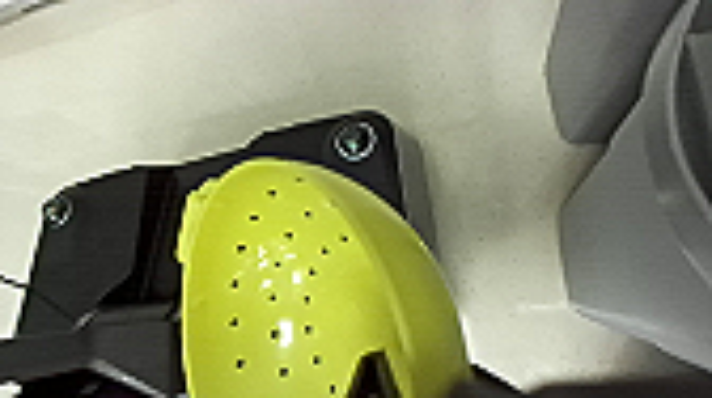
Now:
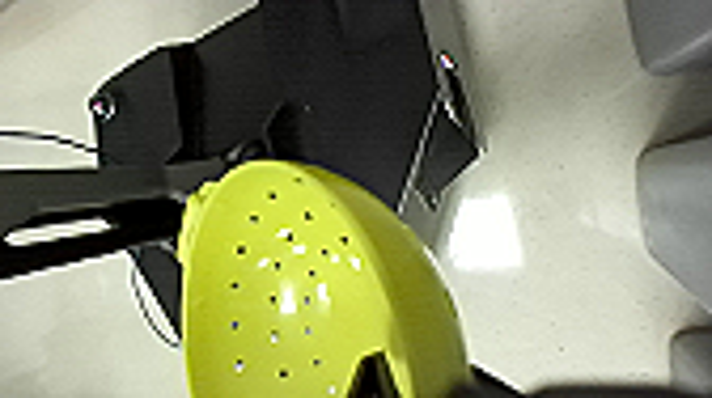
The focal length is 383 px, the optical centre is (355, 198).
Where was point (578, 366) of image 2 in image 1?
out of view
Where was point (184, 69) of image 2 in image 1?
[157, 191]
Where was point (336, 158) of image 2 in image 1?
hidden
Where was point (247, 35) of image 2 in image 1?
hidden
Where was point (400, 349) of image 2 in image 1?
moved
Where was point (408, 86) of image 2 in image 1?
hidden
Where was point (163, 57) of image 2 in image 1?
[138, 175]
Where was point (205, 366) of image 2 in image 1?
moved
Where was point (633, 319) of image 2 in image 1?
out of view
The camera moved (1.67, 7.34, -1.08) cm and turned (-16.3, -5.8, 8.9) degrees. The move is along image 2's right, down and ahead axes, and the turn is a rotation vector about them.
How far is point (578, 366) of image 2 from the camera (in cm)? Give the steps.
Same point in image 1: out of view, so can't triangulate
Estimated depth: about 67.6 cm
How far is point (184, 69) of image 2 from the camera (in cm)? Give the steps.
Same point in image 1: (157, 191)
Lens distortion: small
Corrected for the turn = (157, 191) rotated by (16.3, 5.8, -8.9) degrees = (191, 110)
Shift in y = 110 - 69 = 41 px
Pixels from centre = 110 - 198 = -88 px
Depth = (focal length * move down - pixels from centre * move ahead) / shift = (383 * 7.34 - (-88) * (-1.08)) / 41 = (2811.22 - 95.04) / 41 = 2716.18 / 41 = 66.2 cm
